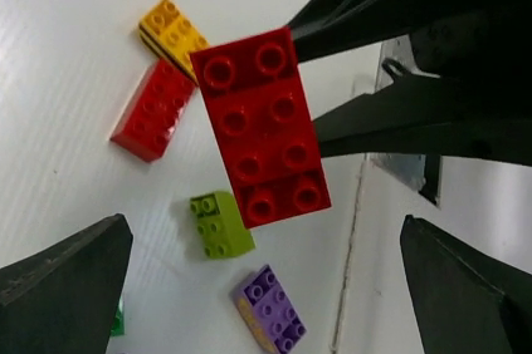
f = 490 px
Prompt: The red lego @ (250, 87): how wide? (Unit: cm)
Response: I'd put it at 3.1 cm.

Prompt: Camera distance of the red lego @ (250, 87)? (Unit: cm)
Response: Somewhere near 15.5 cm.

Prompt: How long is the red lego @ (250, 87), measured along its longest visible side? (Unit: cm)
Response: 6.0 cm or so.

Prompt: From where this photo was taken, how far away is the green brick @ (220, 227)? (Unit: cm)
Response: About 33.2 cm.

